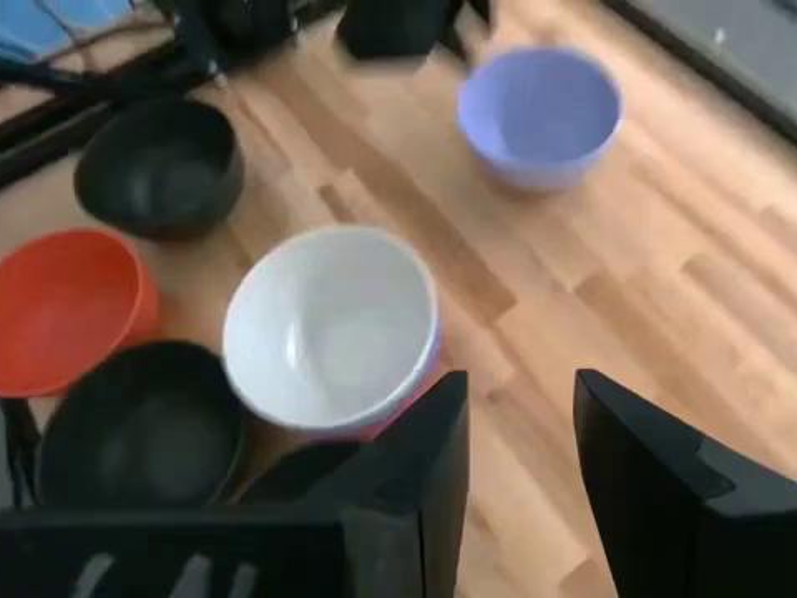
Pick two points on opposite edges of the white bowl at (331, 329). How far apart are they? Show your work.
True size ≈ 16.2 cm
Edges: (330, 226), (330, 436)
Size in pixels = 436 - 226 = 210 px
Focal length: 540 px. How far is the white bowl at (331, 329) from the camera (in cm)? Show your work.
Distance = focal length * true size / size in pixels = 540 * 16.2 / 210 = 41.7 cm
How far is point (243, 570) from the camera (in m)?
0.036
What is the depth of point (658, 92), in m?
0.585
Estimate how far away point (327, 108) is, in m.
0.606
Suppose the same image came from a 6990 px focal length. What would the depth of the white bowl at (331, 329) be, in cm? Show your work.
Distance = focal length * true size / size in pixels = 6990 * 16.2 / 210 = 539.2 cm
